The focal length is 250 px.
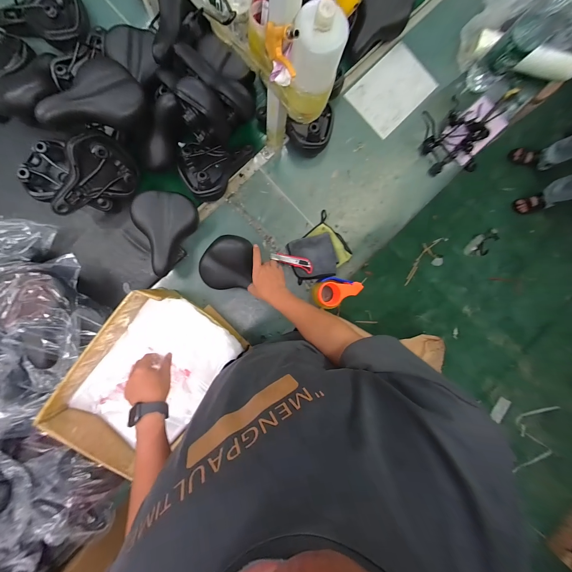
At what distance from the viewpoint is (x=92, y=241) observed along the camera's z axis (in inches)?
31.40

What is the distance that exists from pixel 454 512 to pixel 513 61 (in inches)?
50.70

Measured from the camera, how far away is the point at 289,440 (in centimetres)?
24.2

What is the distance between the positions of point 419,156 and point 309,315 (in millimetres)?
787

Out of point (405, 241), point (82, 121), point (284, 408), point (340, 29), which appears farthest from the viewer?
point (405, 241)

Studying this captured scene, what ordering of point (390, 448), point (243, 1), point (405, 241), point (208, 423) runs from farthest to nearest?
point (405, 241)
point (243, 1)
point (208, 423)
point (390, 448)

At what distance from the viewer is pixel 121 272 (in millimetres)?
814

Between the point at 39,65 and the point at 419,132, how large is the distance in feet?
4.014

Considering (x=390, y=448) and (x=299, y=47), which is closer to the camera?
(x=390, y=448)

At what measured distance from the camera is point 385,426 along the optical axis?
0.748 feet

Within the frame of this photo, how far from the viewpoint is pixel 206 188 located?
0.800 meters

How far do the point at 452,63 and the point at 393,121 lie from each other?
32.0 cm

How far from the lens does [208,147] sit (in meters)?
0.778

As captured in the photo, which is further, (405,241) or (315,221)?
(405,241)

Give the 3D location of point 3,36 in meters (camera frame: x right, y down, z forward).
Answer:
(-0.784, -0.693, 0.697)

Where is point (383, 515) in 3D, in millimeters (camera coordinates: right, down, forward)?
(69, 162, 178)

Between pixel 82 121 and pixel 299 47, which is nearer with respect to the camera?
pixel 299 47

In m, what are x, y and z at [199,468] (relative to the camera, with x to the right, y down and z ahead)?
(-0.091, 0.191, 0.263)

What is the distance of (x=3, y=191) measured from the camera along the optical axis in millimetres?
766

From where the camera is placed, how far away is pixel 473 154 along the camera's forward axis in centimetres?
94.1

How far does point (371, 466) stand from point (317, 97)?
0.661 metres

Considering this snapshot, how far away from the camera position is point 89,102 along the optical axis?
621 mm

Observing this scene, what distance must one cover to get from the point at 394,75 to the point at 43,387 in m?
1.485
